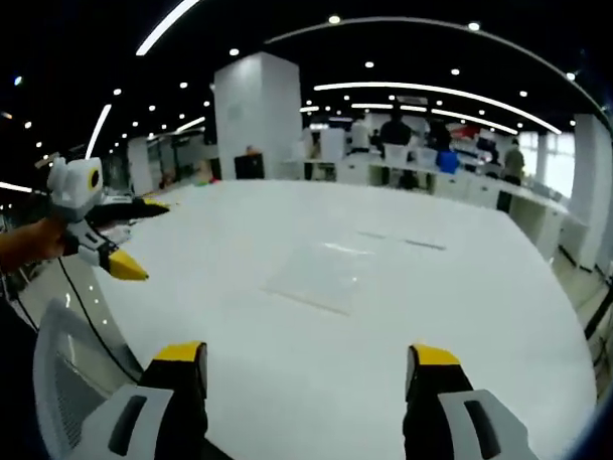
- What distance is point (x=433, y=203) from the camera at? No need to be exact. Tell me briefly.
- Around 87 cm.
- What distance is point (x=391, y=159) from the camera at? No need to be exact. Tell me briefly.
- Looks like 217 cm.
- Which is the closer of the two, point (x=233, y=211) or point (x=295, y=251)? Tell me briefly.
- I'd say point (x=295, y=251).
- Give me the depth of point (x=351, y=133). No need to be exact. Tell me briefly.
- Depth: 363 cm.
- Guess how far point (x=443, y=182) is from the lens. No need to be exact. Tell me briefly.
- That's 194 cm.
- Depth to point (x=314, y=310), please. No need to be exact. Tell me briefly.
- That's 33 cm.
